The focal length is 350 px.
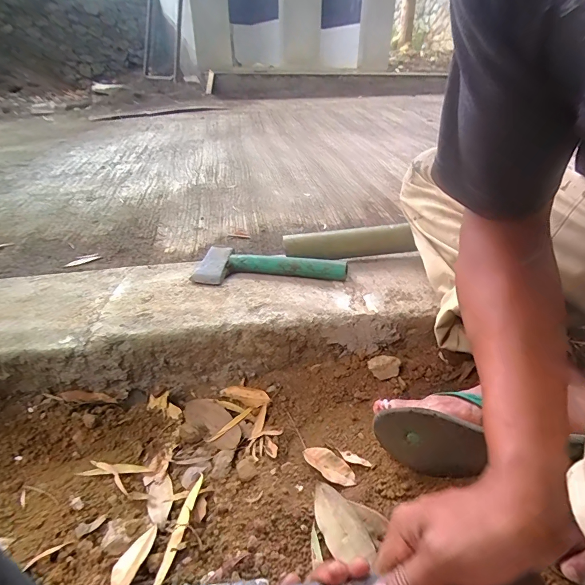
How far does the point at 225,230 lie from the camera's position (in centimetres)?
100.2

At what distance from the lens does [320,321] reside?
0.521 m

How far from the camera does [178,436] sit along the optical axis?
0.485 meters

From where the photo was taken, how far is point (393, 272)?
639mm

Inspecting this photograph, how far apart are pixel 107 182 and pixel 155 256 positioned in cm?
73.4

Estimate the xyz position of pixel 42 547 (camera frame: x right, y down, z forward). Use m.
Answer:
(-0.258, 0.263, 0.365)

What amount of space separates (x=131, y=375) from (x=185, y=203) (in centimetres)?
80.9

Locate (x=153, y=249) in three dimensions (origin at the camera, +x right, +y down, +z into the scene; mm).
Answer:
(-358, -112, 914)

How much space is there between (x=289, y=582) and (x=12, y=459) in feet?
1.361

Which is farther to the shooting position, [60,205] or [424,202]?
[60,205]

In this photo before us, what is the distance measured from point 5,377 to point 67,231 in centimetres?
63.5

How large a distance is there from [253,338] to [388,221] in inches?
27.76

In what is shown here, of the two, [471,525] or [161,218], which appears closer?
[471,525]

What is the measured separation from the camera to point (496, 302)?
307 millimetres

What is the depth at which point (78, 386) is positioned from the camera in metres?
0.523

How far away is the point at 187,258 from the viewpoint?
2.872 feet

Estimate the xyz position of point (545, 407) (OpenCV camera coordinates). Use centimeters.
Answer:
(19.0, 8.6, 26.6)

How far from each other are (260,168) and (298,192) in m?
0.398

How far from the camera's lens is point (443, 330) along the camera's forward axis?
1.626 feet

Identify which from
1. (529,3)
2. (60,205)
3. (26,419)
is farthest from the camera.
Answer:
(60,205)

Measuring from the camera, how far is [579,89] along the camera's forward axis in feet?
0.738

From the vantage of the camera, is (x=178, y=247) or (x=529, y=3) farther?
(x=178, y=247)

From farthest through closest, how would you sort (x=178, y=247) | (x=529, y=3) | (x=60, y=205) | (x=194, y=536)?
(x=60, y=205) > (x=178, y=247) > (x=194, y=536) > (x=529, y=3)
